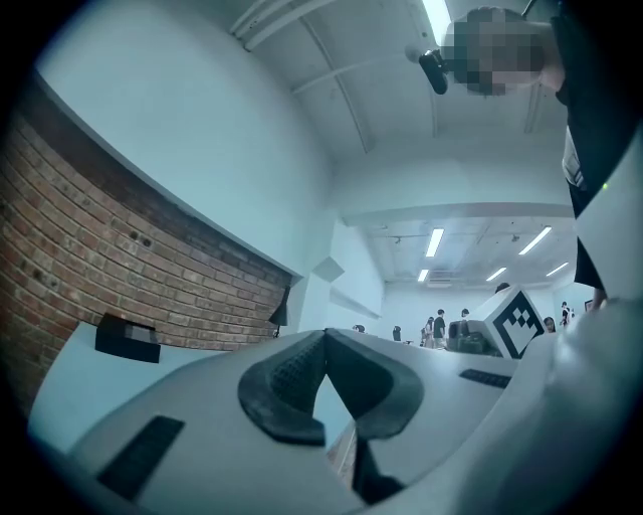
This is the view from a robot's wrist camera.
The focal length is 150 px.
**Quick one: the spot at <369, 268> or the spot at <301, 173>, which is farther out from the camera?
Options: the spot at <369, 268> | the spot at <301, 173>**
the spot at <369, 268>

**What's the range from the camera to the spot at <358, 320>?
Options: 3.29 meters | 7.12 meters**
3.29 meters

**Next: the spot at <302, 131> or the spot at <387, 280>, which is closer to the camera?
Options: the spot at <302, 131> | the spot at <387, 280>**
the spot at <302, 131>

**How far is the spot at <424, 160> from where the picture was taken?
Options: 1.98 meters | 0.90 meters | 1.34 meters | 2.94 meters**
1.34 meters

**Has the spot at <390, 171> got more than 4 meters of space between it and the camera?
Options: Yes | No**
No

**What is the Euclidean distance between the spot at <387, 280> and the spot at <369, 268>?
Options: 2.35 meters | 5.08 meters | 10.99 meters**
2.35 meters

